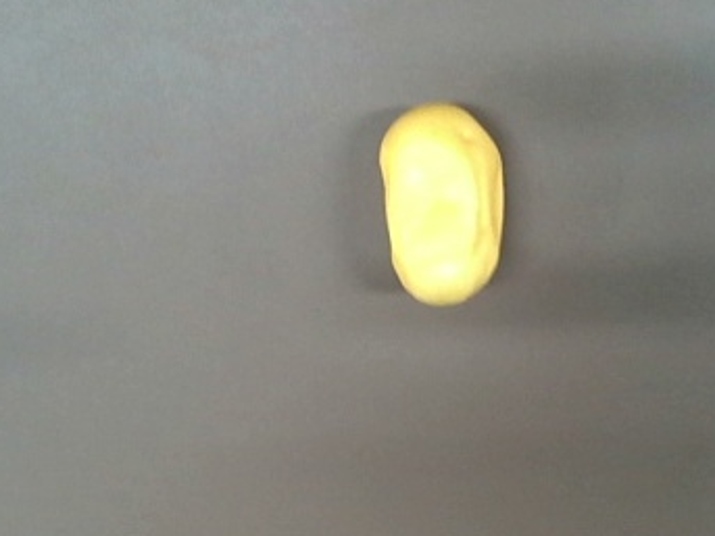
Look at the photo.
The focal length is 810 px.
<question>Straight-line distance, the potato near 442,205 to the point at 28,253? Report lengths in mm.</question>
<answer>Approximately 227 mm.</answer>
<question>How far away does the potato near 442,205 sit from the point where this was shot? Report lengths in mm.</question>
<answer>Roughly 344 mm.</answer>
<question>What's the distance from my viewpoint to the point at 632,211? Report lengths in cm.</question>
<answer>Its depth is about 40.3 cm.</answer>
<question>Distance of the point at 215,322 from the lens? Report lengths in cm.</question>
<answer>43.4 cm or so.</answer>
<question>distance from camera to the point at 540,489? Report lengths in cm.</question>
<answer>44.3 cm.</answer>
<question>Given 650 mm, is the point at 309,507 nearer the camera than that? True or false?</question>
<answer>true</answer>
